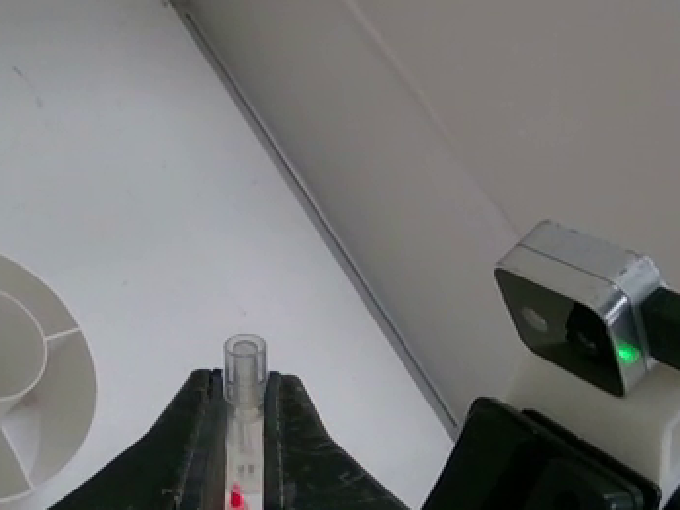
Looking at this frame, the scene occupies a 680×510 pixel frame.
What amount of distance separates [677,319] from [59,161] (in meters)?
0.531

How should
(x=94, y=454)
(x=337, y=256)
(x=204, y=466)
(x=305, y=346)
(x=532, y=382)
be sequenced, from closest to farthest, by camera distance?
1. (x=204, y=466)
2. (x=532, y=382)
3. (x=94, y=454)
4. (x=305, y=346)
5. (x=337, y=256)

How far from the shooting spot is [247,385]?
13.6 centimetres

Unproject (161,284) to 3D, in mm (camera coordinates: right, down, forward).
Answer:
(-150, 25, 631)

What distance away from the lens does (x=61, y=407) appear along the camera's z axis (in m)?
0.420

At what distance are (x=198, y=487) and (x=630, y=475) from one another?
169 millimetres

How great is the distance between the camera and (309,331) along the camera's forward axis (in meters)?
0.743

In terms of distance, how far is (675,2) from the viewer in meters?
0.714

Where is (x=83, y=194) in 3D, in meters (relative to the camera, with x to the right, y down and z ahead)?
(-0.212, -0.050, 0.620)

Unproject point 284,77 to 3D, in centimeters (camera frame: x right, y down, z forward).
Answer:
(-6.8, -20.9, 92.0)

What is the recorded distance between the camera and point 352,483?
0.089m

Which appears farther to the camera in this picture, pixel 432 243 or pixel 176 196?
pixel 432 243

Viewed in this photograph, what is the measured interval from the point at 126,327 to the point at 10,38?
0.283 m

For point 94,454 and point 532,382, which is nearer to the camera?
point 532,382

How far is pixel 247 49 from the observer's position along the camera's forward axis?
3.071 feet

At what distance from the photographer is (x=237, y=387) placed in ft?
0.441

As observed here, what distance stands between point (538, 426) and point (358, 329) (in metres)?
0.573

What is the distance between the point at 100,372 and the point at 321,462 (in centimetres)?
48.1

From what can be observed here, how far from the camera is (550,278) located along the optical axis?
8.61 inches

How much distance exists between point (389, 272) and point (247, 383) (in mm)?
766

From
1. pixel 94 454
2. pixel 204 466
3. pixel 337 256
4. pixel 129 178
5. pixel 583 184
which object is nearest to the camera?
pixel 204 466

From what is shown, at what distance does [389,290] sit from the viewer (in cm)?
90.1
